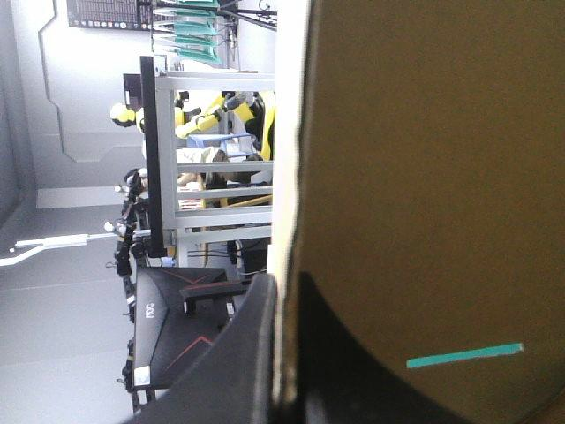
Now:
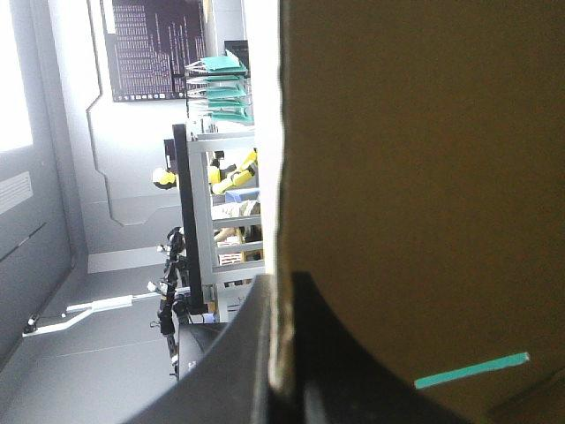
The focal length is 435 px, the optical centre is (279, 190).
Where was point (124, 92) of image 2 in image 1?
[82, 16]
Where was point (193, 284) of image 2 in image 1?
[155, 228]
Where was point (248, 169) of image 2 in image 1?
[214, 114]
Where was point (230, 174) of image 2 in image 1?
[195, 117]
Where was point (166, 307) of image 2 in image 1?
[123, 249]
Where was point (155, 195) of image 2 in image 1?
[112, 132]
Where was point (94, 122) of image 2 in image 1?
[47, 46]
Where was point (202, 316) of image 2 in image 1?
[161, 260]
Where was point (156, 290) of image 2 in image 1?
[114, 230]
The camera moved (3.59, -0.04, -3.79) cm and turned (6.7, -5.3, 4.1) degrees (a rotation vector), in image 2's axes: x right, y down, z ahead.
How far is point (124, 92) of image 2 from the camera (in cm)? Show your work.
In image 1: (82, 16)
Lens distortion: small
Without the rotation = (82, 16) rotated by (-6.7, 5.3, -4.1) degrees = (126, 90)
Parallax in x = 126 - 124 = 2 px, too small to triangulate
Depth by eye ≈ 478.8 cm
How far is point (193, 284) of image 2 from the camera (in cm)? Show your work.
In image 1: (155, 228)
Lens distortion: small
Without the rotation = (155, 228) rotated by (-6.7, 5.3, -4.1) degrees = (200, 286)
Parallax in x = 200 - 193 = 7 px, too small to triangulate
Depth by eye ≈ 193.2 cm
